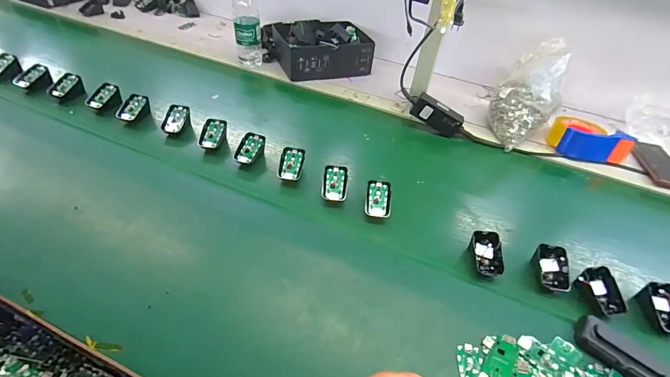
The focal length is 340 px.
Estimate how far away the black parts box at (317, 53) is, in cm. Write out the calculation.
Endpoints: (275, 53), (374, 45)
Real span ≈ 27.9 cm
Span in pixels = √((374 - 275)² + (53 - 45)²) = 99 px
Distance = focal length × real span / span in pixels = 340 × 27.9 / 99 = 95.8 cm
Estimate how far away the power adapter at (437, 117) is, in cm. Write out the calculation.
Endpoints: (413, 102), (459, 131)
Real span ≈ 12.3 cm
Span in pixels = √((459 - 413)² + (131 - 102)²) = 54 px
Distance = focal length × real span / span in pixels = 340 × 12.3 / 54 = 77.4 cm
